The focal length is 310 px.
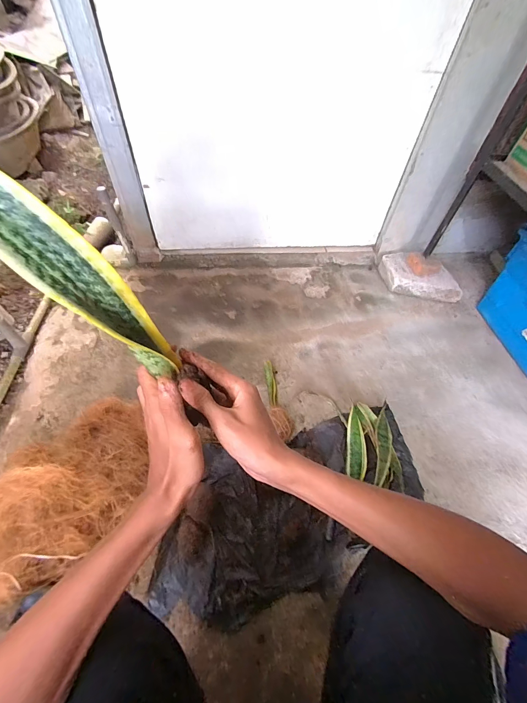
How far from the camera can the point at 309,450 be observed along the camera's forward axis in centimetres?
76.6

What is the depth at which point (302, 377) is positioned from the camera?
34.97 inches

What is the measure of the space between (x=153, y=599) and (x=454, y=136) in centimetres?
133.4

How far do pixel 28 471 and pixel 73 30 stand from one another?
890mm

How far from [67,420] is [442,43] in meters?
1.313

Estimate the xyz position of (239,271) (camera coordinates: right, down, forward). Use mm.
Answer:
(-85, -290, 1131)

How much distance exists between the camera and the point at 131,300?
0.273 meters

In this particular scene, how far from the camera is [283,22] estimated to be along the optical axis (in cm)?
76.3

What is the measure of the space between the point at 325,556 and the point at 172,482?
1.624ft

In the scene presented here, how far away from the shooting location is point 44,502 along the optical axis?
574mm

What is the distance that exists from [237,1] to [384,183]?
61.7cm

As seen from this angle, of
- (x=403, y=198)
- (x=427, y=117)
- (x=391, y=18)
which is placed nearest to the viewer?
(x=391, y=18)

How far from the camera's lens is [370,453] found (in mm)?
738

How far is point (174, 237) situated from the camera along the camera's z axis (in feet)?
3.565

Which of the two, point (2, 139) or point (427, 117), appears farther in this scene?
point (2, 139)

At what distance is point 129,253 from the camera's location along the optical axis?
43.49 inches

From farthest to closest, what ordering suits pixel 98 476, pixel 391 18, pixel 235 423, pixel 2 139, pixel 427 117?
pixel 2 139, pixel 427 117, pixel 391 18, pixel 98 476, pixel 235 423

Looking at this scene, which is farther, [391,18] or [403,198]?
[403,198]

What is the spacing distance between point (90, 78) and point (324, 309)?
33.51 inches

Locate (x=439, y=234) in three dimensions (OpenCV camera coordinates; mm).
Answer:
(587, -390, 1017)

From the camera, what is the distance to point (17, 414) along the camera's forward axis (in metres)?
0.810

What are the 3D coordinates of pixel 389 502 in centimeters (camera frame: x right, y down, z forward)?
(11.0, 13.1, 27.2)

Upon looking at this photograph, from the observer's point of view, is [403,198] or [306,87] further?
[403,198]
